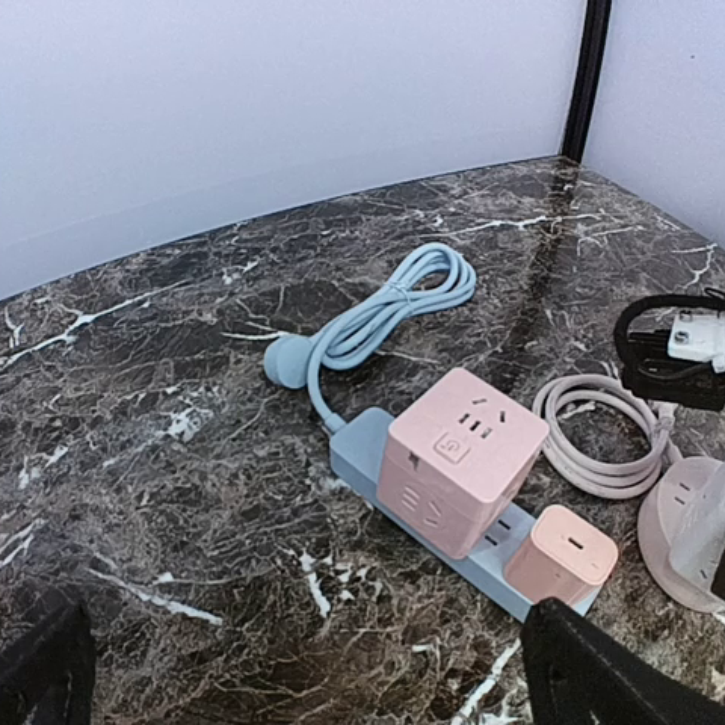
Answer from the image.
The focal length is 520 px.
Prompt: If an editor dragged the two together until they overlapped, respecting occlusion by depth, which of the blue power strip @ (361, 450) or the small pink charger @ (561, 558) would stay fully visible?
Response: the small pink charger

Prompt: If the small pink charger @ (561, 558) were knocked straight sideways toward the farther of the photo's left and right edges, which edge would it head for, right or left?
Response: left

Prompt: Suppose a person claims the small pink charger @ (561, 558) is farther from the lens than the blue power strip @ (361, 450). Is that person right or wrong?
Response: wrong

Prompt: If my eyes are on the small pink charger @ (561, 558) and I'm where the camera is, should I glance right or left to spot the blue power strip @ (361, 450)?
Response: left

